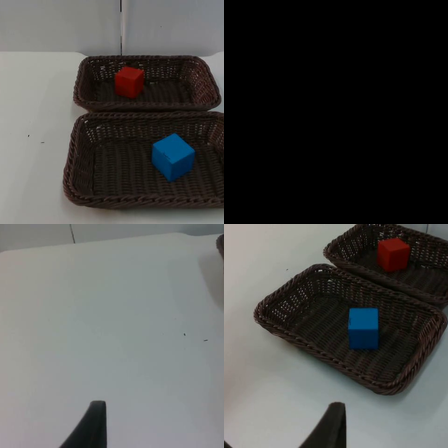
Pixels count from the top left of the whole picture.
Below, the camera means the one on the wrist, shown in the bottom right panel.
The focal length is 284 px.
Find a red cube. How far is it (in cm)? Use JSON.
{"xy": [394, 254], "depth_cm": 58.9}
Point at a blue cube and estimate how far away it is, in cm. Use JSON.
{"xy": [364, 327], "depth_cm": 45.4}
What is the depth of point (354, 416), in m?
0.42
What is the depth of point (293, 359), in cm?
49.1
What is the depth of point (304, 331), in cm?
51.8
